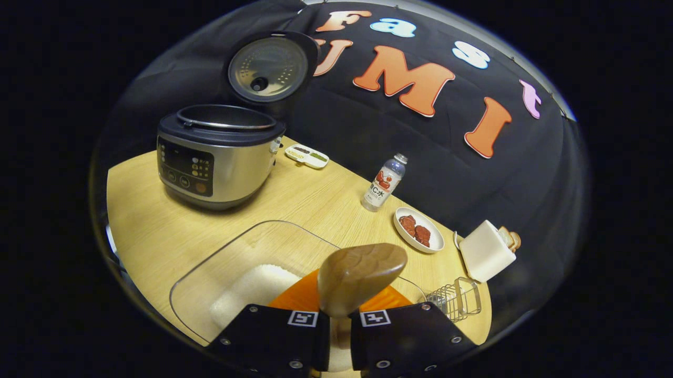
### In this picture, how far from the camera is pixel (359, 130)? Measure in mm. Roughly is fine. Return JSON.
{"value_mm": 675}

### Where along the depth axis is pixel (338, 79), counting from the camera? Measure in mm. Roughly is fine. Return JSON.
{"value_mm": 596}

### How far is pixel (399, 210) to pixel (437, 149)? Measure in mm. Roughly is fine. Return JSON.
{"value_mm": 339}

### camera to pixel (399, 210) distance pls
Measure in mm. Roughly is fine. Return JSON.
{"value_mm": 515}

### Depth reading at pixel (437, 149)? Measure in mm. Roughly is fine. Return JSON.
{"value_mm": 578}

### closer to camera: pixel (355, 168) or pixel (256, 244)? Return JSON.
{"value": "pixel (256, 244)"}

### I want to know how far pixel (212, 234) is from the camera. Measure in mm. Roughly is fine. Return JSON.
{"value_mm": 202}

